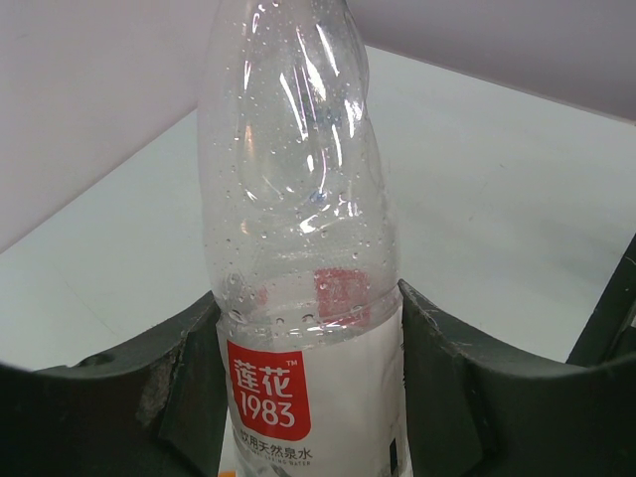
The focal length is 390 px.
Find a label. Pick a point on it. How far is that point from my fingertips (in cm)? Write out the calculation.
Where the fingertips would meet: pixel (316, 287), depth ≈ 14.9 cm
Label: pixel (316, 411), depth ≈ 10.1 cm
Ahead = object depth − fingertip depth = 10.1 − 14.9 = -4.8 cm
Right of the fingertips ≈ 0.1 cm
Down from the fingertips ≈ 2.7 cm
Total distance = √(ahead² + right² + down²) = √((-4.8)² + 0.1² + 2.7²) = 5.5 cm
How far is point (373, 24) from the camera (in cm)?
82.8
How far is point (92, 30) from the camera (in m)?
0.57
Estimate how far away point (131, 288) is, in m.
0.53
